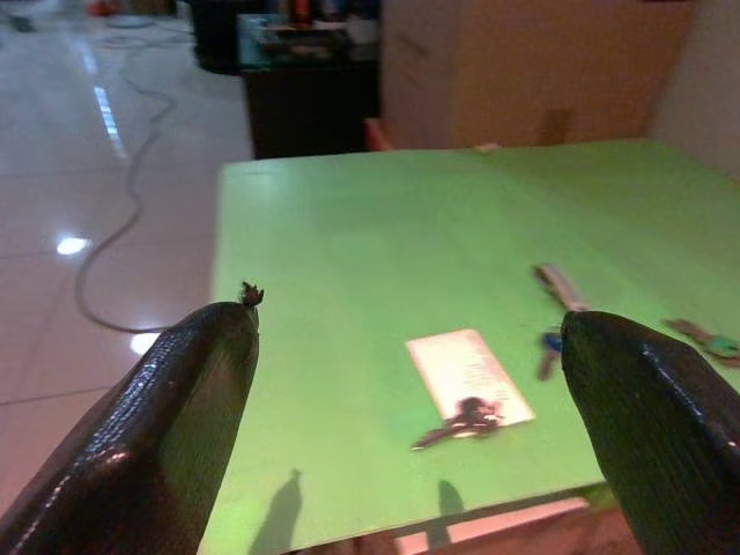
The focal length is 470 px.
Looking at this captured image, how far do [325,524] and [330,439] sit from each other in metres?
0.05

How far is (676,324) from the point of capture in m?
0.36

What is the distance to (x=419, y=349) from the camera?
0.33m

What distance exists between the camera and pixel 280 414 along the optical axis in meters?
0.28

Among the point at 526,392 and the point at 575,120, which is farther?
the point at 575,120

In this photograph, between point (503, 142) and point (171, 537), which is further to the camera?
point (503, 142)

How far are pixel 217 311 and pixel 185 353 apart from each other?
0.053ft

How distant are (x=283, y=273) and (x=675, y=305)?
0.33 metres

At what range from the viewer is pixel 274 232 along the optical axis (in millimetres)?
456

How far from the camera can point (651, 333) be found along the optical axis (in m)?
0.08

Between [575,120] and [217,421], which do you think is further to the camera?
[575,120]

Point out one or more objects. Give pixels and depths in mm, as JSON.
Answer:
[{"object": "small dark hook", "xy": [463, 420], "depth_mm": 280}]

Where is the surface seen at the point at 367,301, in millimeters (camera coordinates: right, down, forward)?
(-7, 19, 375)

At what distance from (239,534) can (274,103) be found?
0.82 meters

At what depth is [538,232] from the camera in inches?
18.49

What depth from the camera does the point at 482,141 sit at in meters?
0.65

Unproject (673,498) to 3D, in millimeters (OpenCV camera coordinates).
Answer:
(41, 31, 65)

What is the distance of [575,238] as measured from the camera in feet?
1.52
